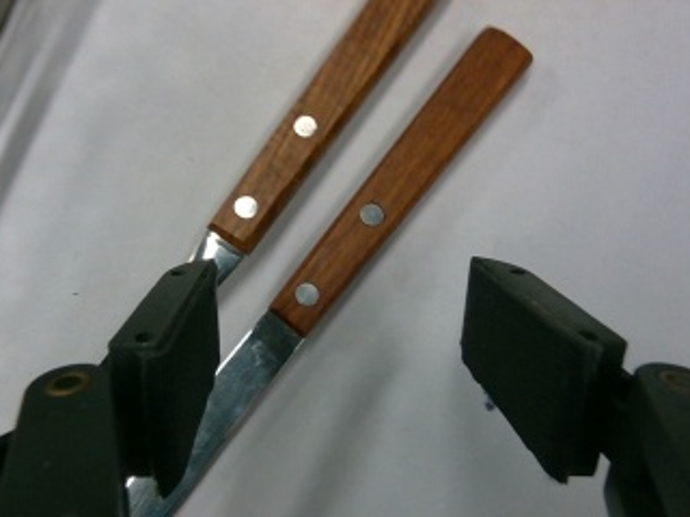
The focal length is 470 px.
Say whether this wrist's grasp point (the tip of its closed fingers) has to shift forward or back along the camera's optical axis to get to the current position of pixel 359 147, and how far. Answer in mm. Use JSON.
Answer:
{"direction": "forward", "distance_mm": 21}

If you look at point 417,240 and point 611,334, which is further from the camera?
point 417,240

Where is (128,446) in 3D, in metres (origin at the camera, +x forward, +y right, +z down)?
(0.065, -0.031, 0.027)

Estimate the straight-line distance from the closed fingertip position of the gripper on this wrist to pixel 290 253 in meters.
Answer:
0.025

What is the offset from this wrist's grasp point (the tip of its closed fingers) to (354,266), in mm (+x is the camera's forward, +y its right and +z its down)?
(10, 2, -4)

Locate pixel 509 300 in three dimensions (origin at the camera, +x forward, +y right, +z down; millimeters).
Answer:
(84, 28, 7)

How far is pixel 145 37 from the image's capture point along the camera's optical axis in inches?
5.40

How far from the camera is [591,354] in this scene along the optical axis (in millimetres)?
68

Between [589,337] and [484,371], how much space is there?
0.027 m

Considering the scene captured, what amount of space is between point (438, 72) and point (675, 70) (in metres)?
0.063

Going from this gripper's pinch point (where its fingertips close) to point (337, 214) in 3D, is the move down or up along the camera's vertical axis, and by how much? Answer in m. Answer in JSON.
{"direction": "up", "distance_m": 0.019}

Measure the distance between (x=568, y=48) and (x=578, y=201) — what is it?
0.044 metres

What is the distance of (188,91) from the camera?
13.5 centimetres

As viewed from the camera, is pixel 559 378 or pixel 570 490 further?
pixel 570 490

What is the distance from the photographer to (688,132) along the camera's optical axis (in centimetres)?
13.4

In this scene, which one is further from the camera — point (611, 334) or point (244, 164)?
point (244, 164)

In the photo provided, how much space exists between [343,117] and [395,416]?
0.267 feet

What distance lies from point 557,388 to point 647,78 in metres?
0.106

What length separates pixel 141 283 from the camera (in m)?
0.130

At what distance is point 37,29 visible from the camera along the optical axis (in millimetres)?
138

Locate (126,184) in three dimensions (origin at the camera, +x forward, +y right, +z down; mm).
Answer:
(133, -65, -22)

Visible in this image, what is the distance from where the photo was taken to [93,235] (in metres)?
0.131

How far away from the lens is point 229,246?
0.122 metres

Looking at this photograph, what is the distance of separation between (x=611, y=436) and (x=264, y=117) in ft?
0.366

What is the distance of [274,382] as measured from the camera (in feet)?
0.416
